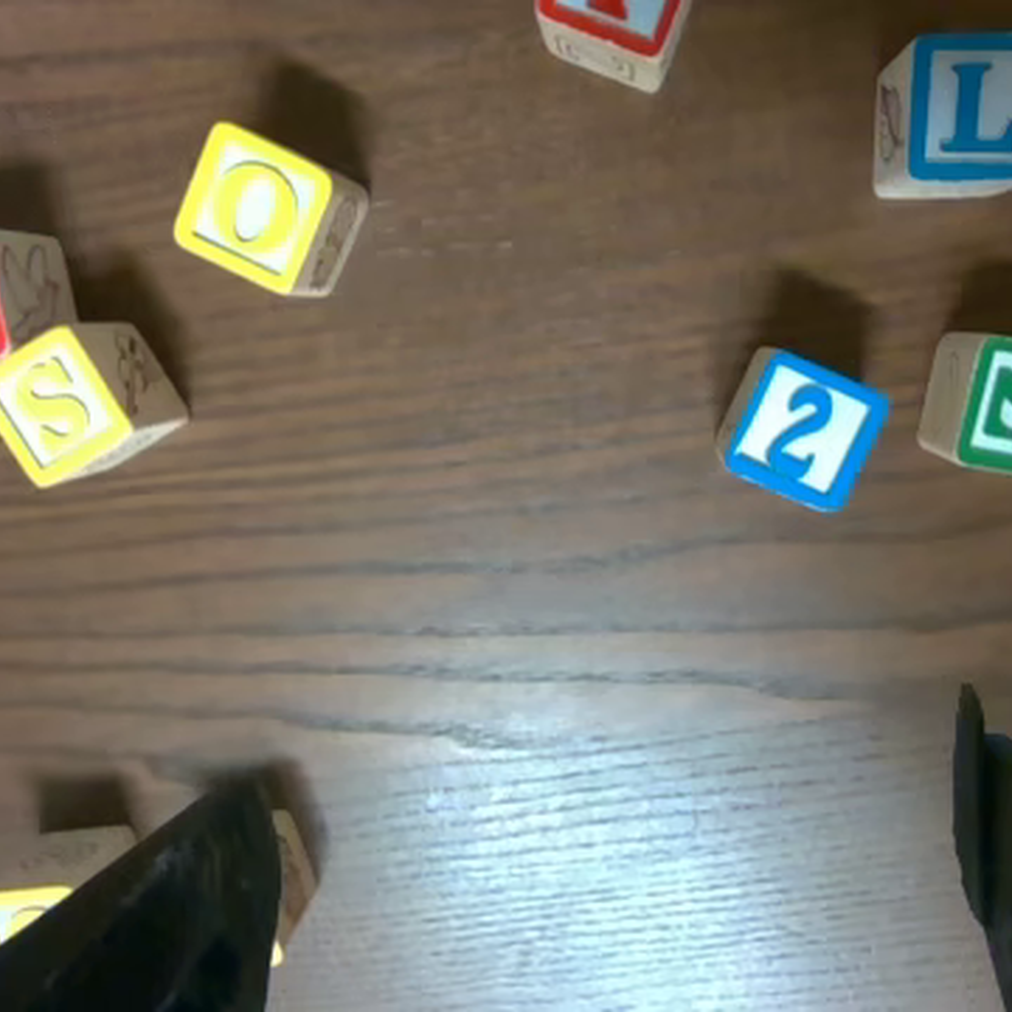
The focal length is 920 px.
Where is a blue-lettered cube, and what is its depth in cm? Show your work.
Pixel: (805, 417)
Edges: (735, 402), (866, 460)
Size in pixels = sqrt((866 - 735)^2 + (460 - 402)^2) = 143 px
Physical size ≈ 3.3 cm
Distance = focal length * physical size / size in pixels = 920 * 3.3 / 143 = 21.2 cm
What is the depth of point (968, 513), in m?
0.241
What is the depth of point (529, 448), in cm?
24.3
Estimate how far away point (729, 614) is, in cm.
24.9
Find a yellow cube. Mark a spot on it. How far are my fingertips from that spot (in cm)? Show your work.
Where the fingertips would meet: at (590, 836), depth ≈ 9.5 cm
Yellow cube: at (274, 212), depth ≈ 20.4 cm
Ahead = object depth - fingertip depth = 20.4 - 9.5 = 10.9 cm
Right of the fingertips ≈ -7.1 cm
Down from the fingertips ≈ -10.0 cm
Distance = sqrt(ahead^2 + right^2 + down^2) = sqrt(10.9^2 + (-7.1)^2 + (-10.0)^2) = 16.4 cm
